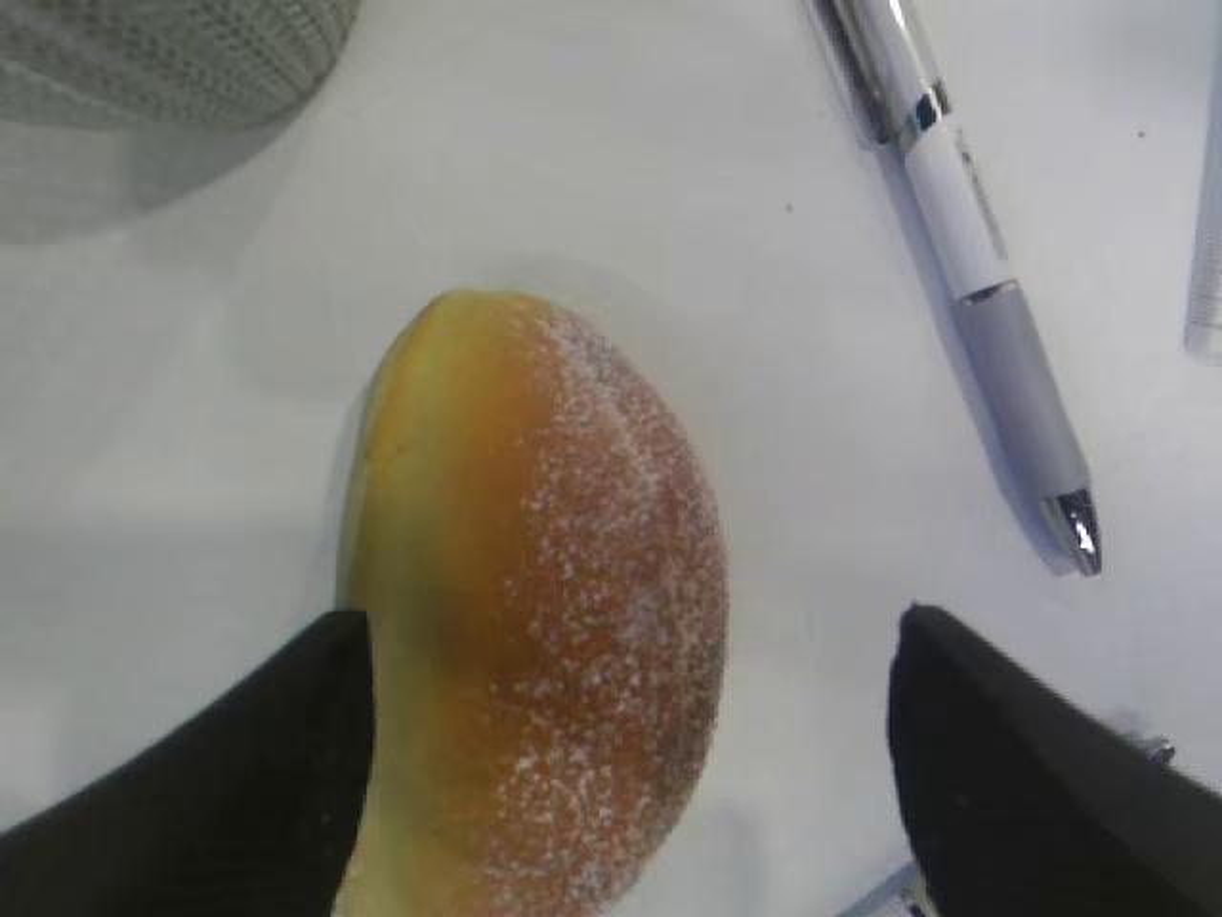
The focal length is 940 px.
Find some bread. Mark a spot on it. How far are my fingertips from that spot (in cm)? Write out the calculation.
Where the fingertips would meet: at (630, 674), depth ≈ 12.0 cm
Bread: at (531, 562), depth ≈ 13.1 cm
Ahead = object depth - fingertip depth = 13.1 - 12.0 = 1.1 cm
Right of the fingertips ≈ -1.4 cm
Down from the fingertips ≈ -1.3 cm
Straight-line distance = √(ahead² + right² + down²) = √(1.1² + (-1.4)² + (-1.3)²) = 2.2 cm
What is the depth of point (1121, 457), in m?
0.180
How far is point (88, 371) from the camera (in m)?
0.206
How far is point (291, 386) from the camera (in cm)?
20.0
